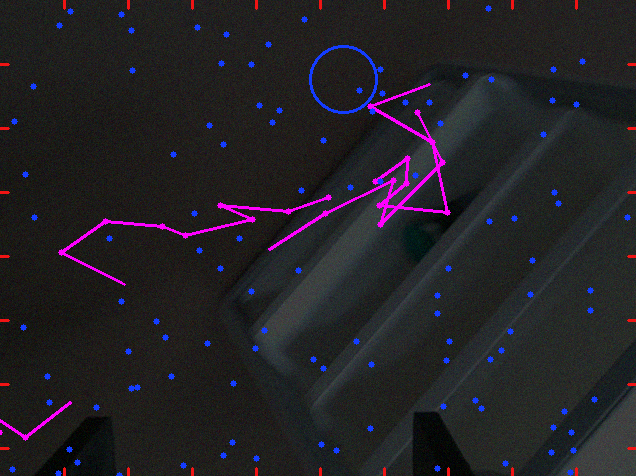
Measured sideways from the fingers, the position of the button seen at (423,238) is 103 mm to the right.
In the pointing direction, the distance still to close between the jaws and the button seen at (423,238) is 220 mm.
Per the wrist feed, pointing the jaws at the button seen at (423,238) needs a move up.
